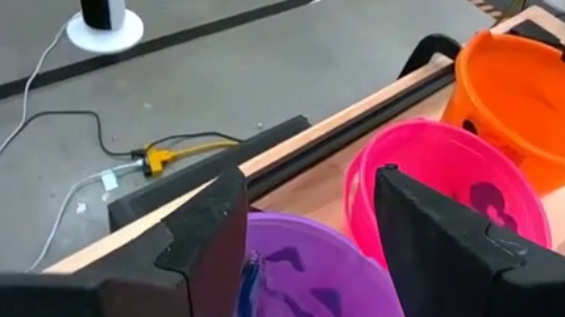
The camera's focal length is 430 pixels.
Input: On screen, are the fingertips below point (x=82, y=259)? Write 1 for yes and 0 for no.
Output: 0.
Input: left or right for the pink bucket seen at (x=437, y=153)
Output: Right.
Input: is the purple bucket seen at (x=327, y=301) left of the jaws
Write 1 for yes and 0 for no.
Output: 0
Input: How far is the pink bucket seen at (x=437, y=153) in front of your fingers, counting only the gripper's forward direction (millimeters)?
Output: 243 mm.
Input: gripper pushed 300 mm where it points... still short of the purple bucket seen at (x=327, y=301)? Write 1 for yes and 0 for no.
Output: 0
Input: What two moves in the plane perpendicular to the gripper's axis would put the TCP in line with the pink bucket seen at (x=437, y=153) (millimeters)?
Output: Right: 133 mm and down: 108 mm.
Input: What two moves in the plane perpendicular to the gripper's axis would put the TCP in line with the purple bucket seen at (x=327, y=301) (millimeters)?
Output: Right: 26 mm and down: 166 mm.
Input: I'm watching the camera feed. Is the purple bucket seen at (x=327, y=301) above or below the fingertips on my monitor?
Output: Below.
